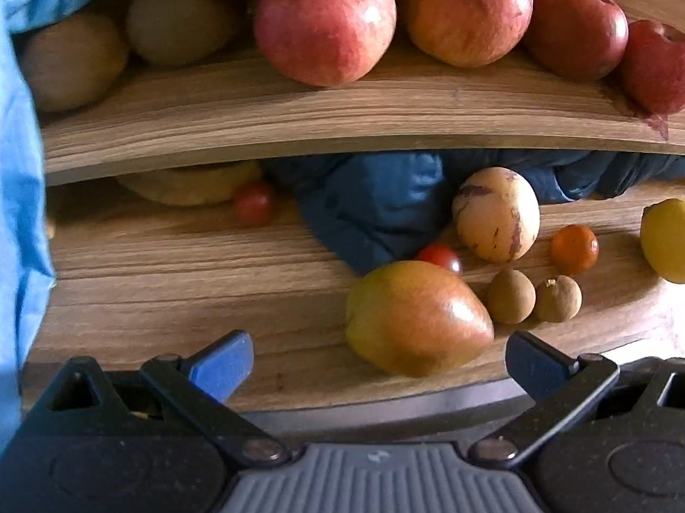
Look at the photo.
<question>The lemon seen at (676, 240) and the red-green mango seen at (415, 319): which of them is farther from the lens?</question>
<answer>the lemon</answer>
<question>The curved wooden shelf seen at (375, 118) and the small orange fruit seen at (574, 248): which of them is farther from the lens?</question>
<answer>the small orange fruit</answer>
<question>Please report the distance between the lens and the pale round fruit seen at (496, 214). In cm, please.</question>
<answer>19.5 cm</answer>
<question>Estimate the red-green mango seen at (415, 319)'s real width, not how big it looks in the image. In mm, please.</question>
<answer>61 mm</answer>
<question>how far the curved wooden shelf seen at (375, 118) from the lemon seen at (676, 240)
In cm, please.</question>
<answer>20.3 cm</answer>
